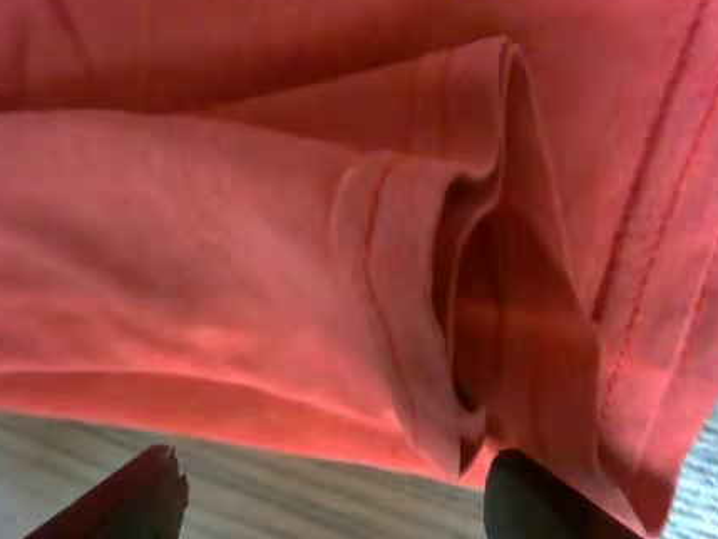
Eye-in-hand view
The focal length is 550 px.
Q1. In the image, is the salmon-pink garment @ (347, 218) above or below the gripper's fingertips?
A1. above

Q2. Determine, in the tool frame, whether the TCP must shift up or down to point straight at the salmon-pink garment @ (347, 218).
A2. up

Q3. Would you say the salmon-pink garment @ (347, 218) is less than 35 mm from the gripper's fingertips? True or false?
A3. false

